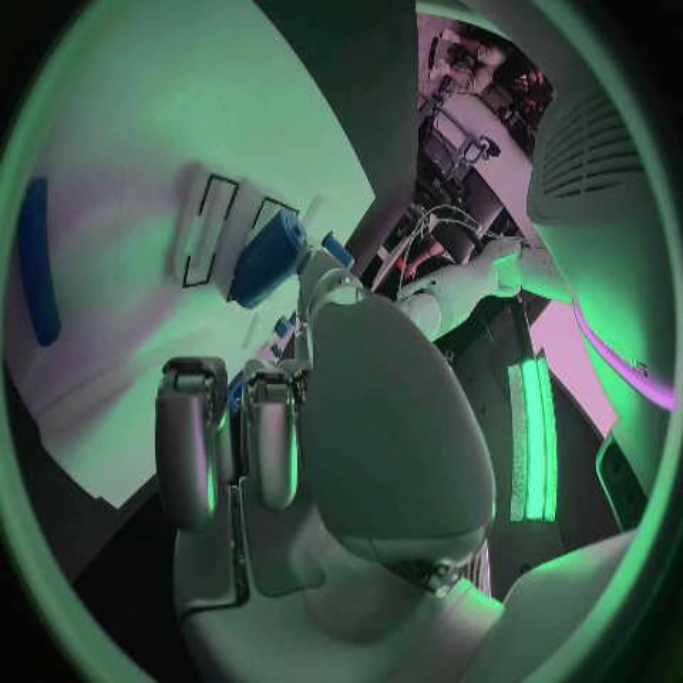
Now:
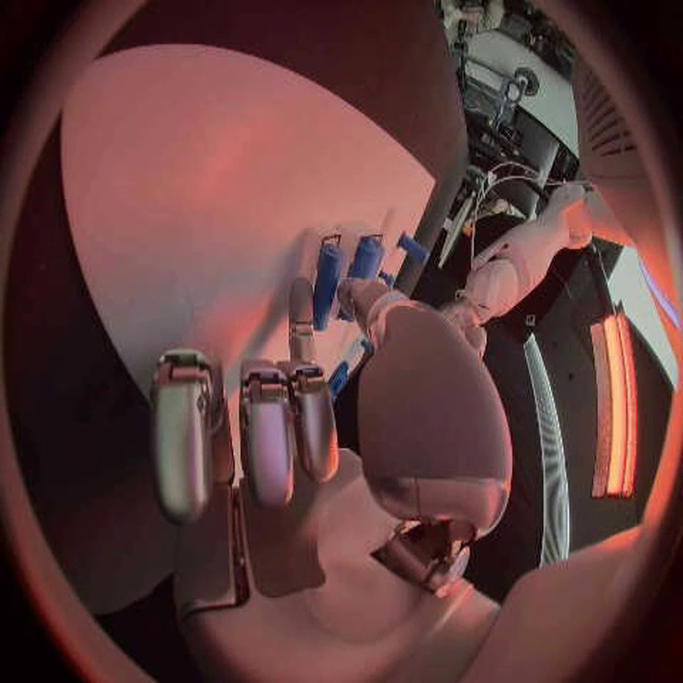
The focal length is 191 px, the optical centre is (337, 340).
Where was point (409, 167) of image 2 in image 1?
[347, 165]
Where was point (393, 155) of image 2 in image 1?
[329, 142]
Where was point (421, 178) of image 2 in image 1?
[360, 187]
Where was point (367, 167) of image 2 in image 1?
[293, 138]
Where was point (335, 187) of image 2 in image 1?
[243, 143]
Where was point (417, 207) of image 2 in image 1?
[350, 216]
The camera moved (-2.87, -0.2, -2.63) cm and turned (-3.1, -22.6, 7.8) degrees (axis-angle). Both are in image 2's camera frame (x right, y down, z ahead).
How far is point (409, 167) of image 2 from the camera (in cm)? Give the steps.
Match in image 1: (347, 165)
Lens distortion: too large to triangulate
Depth by eye ≈ 17.3 cm
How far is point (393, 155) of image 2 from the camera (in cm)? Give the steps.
Match in image 1: (329, 142)
Lens distortion: too large to triangulate
Depth by eye ≈ 14.1 cm
